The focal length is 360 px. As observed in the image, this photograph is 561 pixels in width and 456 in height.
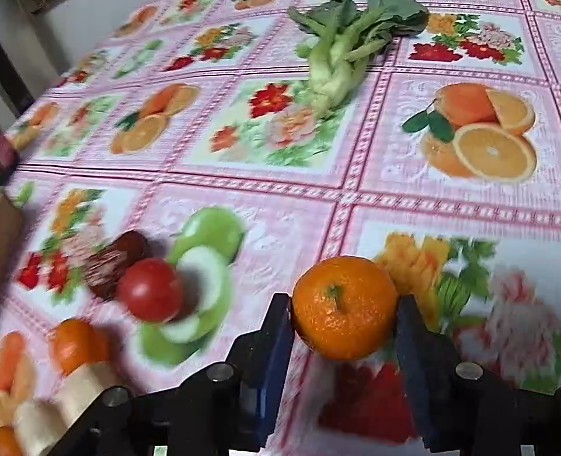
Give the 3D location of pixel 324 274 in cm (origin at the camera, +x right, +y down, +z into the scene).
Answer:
(1.4, 1.5, 11.4)

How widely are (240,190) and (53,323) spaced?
5.74 inches

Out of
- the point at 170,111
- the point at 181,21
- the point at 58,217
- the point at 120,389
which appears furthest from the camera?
the point at 181,21

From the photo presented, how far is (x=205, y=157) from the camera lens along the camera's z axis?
0.736 feet

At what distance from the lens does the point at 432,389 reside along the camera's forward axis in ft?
0.235

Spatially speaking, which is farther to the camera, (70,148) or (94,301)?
(70,148)

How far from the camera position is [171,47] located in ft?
1.228

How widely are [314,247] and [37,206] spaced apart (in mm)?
258

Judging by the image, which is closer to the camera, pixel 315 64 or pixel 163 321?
pixel 163 321

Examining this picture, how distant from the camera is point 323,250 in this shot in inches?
6.34

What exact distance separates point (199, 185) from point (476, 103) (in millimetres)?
177

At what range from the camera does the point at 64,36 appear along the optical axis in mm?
1557

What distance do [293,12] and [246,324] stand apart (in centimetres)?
28.2

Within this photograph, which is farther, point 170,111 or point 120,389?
point 170,111

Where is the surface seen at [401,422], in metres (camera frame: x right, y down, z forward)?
(0.040, 0.071, 0.111)

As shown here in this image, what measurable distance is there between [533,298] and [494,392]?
0.248 feet

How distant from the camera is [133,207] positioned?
219 millimetres

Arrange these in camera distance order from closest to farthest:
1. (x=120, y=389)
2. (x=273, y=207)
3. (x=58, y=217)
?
(x=120, y=389)
(x=273, y=207)
(x=58, y=217)

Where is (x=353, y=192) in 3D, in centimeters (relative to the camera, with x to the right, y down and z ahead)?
(3.6, -1.7, 17.5)

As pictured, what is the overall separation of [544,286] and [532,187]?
0.179 ft

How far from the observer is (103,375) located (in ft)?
0.443

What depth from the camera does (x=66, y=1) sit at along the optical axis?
4.450ft

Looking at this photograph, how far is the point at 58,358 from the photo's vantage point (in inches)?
5.65
